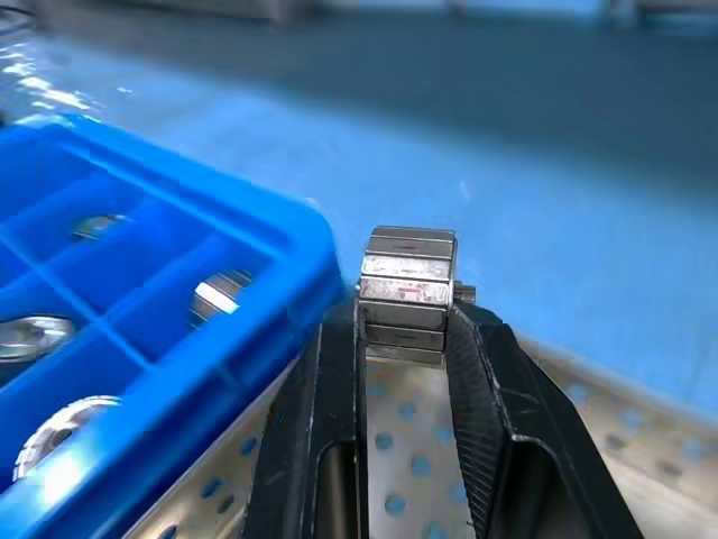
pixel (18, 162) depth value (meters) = 0.24
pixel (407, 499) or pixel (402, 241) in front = pixel (402, 241)
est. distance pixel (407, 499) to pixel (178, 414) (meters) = 0.07
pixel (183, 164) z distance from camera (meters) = 0.19
